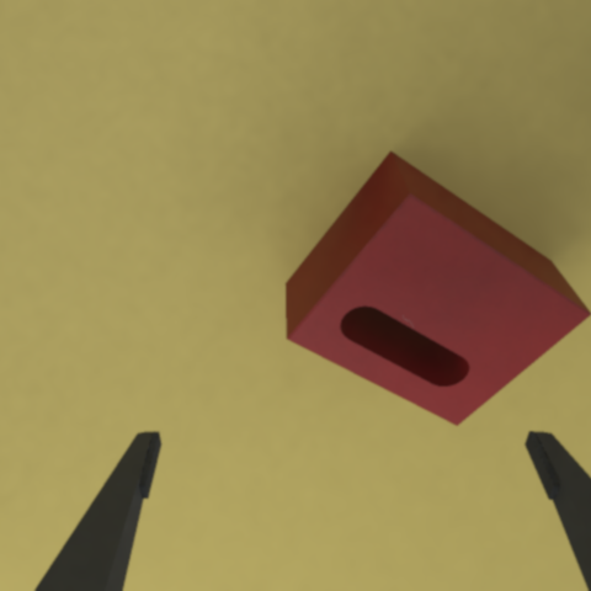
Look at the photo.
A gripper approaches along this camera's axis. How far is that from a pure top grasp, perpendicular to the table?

Approximately 35 degrees

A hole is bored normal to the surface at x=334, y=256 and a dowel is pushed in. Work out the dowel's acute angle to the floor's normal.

Approximately 90 degrees

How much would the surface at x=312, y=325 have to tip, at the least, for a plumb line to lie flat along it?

Approximately 89 degrees

